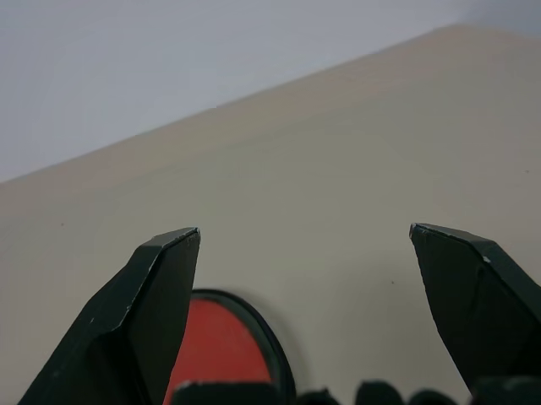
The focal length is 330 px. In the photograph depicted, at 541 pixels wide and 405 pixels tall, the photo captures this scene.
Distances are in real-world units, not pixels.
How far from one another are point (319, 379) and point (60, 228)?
0.363 metres

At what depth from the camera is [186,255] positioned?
91 mm

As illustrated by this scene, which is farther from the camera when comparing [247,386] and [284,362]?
[284,362]

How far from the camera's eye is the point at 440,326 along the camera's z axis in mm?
85

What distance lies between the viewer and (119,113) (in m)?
0.587

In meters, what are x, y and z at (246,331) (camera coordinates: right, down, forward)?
(-0.012, 0.076, 0.196)

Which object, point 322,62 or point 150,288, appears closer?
point 150,288

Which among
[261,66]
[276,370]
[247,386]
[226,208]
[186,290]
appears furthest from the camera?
[261,66]

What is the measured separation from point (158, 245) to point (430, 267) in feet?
0.235

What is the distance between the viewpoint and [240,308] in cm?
20.4

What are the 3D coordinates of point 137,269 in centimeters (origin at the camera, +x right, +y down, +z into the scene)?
(-2.7, 1.4, 6.9)

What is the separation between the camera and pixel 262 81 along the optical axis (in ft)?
1.877

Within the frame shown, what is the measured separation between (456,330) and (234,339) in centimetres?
14.5

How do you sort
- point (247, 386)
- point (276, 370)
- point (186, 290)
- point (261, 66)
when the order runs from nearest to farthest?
point (247, 386) → point (186, 290) → point (276, 370) → point (261, 66)

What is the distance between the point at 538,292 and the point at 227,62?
560mm

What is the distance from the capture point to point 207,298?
0.218 meters

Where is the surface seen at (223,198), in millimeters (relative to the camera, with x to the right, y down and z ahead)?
(-42, -4, 330)

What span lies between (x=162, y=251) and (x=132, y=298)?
1.5 cm

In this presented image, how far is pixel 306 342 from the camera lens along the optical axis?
0.626ft

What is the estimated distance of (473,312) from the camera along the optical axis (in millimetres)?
72

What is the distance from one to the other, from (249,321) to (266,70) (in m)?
0.468

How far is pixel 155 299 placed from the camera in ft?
0.222
